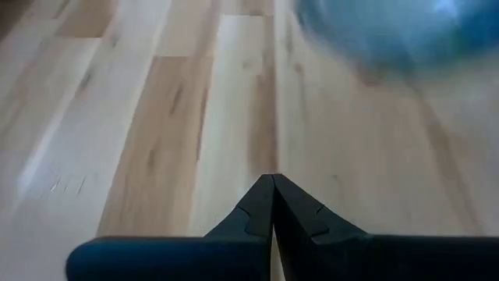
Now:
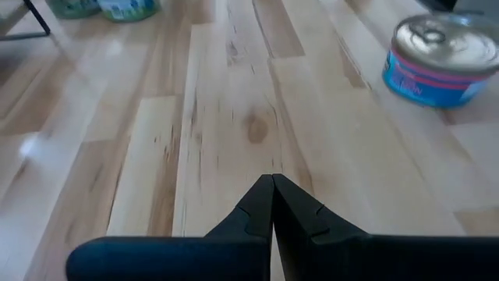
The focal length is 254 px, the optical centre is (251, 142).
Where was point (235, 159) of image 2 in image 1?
[347, 102]
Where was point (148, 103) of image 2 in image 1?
[230, 21]
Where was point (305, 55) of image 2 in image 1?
out of view
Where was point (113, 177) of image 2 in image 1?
[197, 102]
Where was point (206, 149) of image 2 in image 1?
[309, 85]
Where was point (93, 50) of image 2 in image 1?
out of view
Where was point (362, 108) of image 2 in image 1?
out of view
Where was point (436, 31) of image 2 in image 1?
out of view
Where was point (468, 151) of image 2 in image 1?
out of view
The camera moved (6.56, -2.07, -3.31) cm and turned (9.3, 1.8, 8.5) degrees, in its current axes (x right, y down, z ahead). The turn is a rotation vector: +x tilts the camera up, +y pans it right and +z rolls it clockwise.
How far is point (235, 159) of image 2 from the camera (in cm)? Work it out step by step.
Same point in image 1: (347, 102)
Lens distortion: small
Without the rotation = (347, 102) rotated by (-9.3, -1.8, -8.5) degrees = (333, 131)
Disparity in x = 333 - 235 = 98 px
Pixels from centre = 333 - 251 = 82 px
Depth = (focal length × move right - pixels from centre × move ahead) / disparity = (254 × 6.56 - 82 × (-3.31)) / 98 = (1666.24 - (-271.42)) / 98 = 1937.66 / 98 = 19.8 cm
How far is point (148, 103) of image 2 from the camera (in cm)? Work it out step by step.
Same point in image 1: (230, 21)
Lens distortion: small
Without the rotation = (230, 21) rotated by (-9.3, -1.8, -8.5) degrees = (210, 72)
Disparity in x = 210 - 148 = 62 px
Pixels from centre = 210 - 251 = -41 px
Depth = (focal length × move right - pixels from centre × move ahead) / disparity = (254 × 6.56 - (-41) × (-3.31)) / 62 = (1666.24 - 135.71) / 62 = 1530.53 / 62 = 24.7 cm
